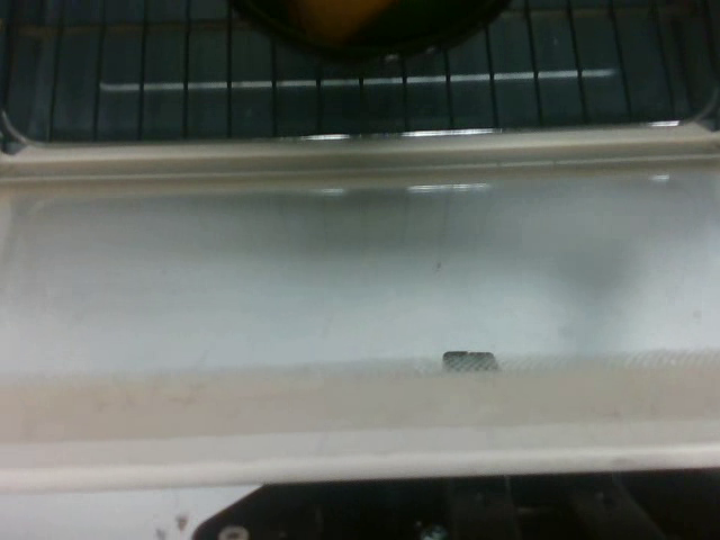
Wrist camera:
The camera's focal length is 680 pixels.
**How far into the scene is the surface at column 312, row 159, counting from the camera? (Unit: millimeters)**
Approx. 355 millimeters.

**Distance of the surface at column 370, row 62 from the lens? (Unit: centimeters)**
Approx. 29.6 centimeters.

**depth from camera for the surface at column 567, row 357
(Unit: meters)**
Approx. 0.362 meters.

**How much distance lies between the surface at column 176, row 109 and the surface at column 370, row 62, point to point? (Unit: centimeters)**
Approx. 12.7 centimeters.

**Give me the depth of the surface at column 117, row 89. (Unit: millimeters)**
Approx. 371 millimeters.

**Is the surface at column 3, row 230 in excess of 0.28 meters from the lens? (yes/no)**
Yes.

